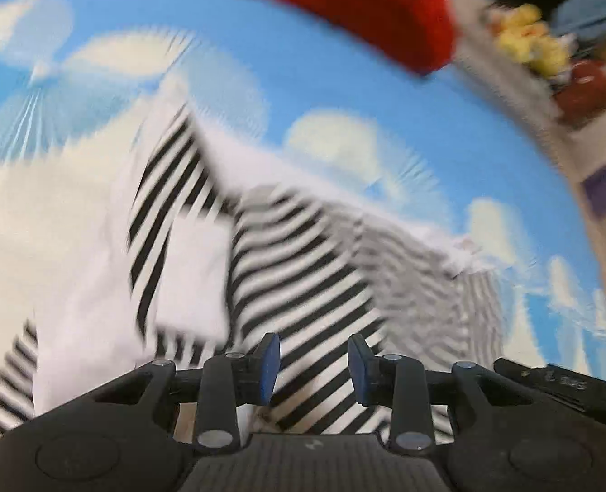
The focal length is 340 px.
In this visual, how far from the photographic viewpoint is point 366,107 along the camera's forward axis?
49.9 centimetres

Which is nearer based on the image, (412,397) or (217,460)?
(217,460)

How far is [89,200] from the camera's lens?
0.798ft

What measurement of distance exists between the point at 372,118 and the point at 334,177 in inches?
6.82

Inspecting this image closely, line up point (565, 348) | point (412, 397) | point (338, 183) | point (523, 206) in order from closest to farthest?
point (412, 397)
point (338, 183)
point (565, 348)
point (523, 206)

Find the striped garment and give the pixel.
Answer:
[280, 283]

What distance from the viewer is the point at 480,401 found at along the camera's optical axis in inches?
2.64

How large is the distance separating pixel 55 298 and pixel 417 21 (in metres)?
0.705

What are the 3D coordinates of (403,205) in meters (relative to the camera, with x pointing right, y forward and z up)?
(0.132, 0.425, 0.054)

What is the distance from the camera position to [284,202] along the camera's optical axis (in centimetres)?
32.0

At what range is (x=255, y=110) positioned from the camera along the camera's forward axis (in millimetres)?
381

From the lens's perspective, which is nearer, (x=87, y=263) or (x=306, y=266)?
(x=87, y=263)

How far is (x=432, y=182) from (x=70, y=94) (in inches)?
19.82

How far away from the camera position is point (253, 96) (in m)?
0.391

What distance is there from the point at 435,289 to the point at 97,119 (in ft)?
1.356

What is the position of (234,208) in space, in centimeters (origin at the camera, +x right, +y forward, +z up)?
(-6.1, 29.4, 3.4)

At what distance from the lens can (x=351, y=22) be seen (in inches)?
22.55

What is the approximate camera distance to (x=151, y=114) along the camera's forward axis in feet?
1.017
